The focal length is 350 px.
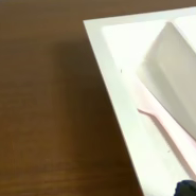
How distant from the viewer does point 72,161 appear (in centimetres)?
30.9

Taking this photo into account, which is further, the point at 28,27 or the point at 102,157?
the point at 28,27

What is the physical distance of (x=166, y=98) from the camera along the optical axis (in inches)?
14.86

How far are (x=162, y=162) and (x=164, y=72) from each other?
0.416 feet

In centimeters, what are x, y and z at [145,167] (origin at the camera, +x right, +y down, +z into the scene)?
(3.1, 4.8, 25.6)

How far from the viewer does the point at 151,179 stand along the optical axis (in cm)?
24.8

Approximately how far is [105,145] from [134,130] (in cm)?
5.0

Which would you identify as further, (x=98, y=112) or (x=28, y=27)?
(x=28, y=27)

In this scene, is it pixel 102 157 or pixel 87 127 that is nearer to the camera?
pixel 102 157

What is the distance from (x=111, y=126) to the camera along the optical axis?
344 mm

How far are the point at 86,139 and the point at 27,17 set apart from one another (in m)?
0.27

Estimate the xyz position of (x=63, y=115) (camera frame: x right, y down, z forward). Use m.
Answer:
(-0.037, 0.018, 0.354)

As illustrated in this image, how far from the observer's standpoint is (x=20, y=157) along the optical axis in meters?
0.31

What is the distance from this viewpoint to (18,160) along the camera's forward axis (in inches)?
12.08

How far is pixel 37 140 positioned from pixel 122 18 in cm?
17.7

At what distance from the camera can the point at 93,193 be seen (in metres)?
0.29

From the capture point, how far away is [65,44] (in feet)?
1.50
